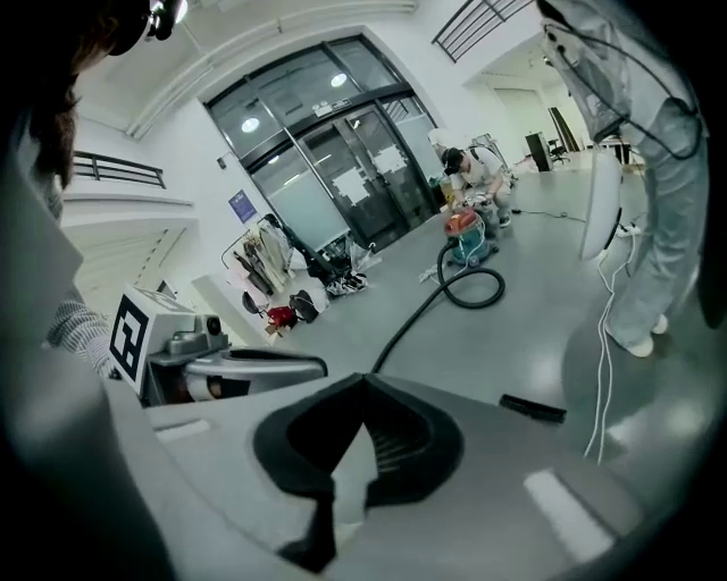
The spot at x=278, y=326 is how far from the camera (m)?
2.47 meters
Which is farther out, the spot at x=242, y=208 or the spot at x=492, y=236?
the spot at x=242, y=208
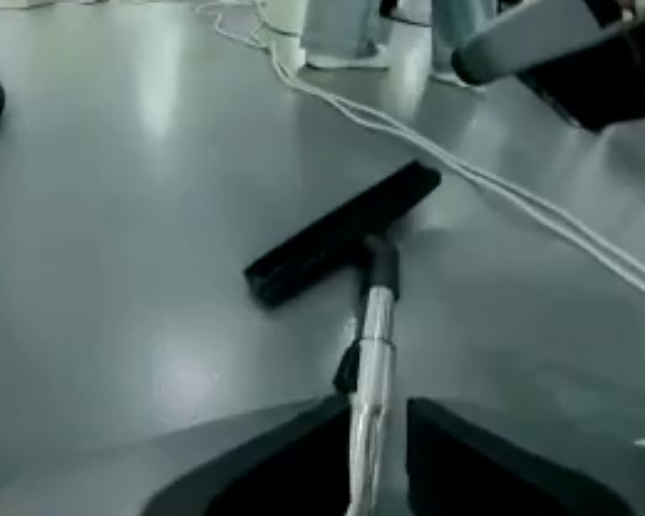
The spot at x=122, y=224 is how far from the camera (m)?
0.44 meters
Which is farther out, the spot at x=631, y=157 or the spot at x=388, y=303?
the spot at x=631, y=157
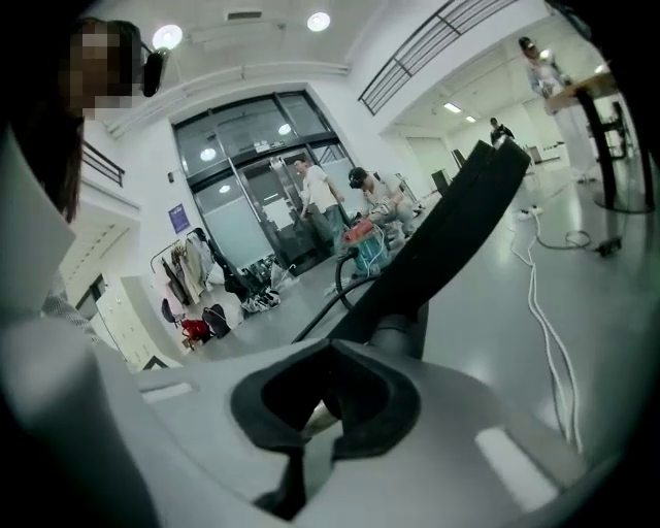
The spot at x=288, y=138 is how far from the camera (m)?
3.06 meters
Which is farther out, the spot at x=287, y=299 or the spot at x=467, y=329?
the spot at x=287, y=299
